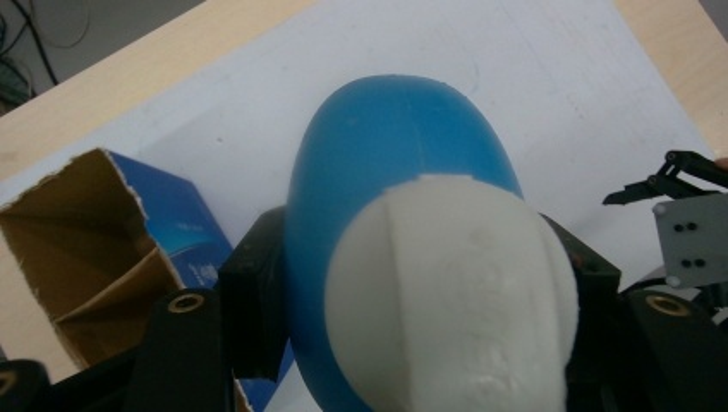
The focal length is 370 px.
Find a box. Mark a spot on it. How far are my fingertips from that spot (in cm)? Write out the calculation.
Where the fingertips would meet: at (396, 231), depth ≈ 11.4 cm
Box: at (114, 236), depth ≈ 42.0 cm
Forward = object depth − fingertip depth = 42.0 − 11.4 = 30.6 cm
Right of the fingertips ≈ -29.4 cm
Down from the fingertips ≈ 2.6 cm
Total distance = √(forward² + right² + down²) = √(30.6² + (-29.4)² + 2.6²) = 42.5 cm
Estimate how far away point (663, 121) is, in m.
0.470
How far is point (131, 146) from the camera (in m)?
0.459
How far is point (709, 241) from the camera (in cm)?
21.9
